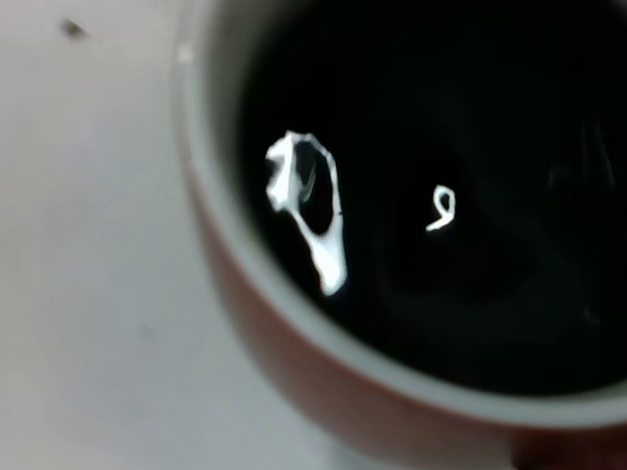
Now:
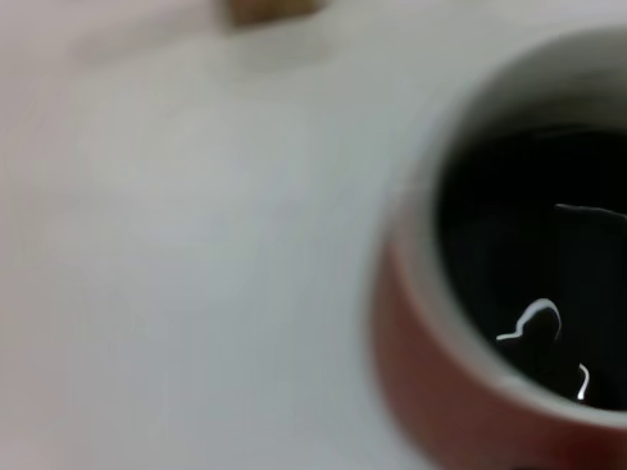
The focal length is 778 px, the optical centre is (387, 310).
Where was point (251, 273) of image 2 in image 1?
out of view
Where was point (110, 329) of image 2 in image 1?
out of view
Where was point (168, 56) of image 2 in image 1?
out of view
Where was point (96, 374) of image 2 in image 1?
out of view
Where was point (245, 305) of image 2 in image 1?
out of view
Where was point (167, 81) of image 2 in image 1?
out of view
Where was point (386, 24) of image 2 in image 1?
out of view
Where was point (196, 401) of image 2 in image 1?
out of view
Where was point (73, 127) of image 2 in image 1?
out of view
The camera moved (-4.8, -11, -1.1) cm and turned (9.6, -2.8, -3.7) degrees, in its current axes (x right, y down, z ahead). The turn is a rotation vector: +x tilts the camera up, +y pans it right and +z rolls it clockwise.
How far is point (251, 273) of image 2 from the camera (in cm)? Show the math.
Same point in image 1: out of view, so can't triangulate
Depth by eye: about 24.7 cm
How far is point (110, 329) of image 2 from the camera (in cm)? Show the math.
Same point in image 1: out of view, so can't triangulate
Depth by eye: about 23.9 cm
